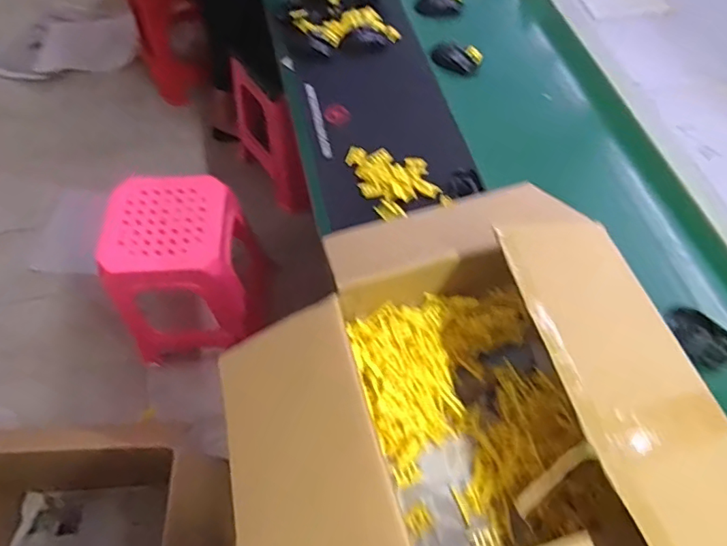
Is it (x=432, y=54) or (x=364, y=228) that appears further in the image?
(x=432, y=54)

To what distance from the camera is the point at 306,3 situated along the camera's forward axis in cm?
130.8

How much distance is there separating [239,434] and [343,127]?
2.415 feet

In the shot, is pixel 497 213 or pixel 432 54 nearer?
pixel 497 213

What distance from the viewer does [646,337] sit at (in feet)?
2.000

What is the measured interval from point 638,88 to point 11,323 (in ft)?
6.616

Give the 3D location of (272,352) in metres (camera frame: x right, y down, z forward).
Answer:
(-0.110, 0.096, 0.625)

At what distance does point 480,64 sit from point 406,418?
35.19 inches

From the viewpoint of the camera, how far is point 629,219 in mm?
1114

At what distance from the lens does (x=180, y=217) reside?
1370mm

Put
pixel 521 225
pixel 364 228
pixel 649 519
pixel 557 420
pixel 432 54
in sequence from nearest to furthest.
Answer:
1. pixel 649 519
2. pixel 557 420
3. pixel 521 225
4. pixel 364 228
5. pixel 432 54

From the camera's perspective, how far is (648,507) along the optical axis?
1.711ft

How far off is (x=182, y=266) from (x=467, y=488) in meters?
0.915

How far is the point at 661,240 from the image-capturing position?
107.4cm

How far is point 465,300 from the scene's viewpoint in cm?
73.3

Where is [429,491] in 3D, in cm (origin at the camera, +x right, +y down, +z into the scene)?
(8.2, 27.0, 63.8)

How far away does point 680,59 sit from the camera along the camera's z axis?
122.7 cm

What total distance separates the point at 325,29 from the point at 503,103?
0.471 metres

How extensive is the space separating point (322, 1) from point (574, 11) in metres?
0.644

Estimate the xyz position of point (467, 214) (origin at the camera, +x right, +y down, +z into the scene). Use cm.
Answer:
(15.7, -8.8, 78.2)

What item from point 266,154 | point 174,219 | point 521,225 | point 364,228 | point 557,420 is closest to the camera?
point 557,420

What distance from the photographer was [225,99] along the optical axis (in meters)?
2.019
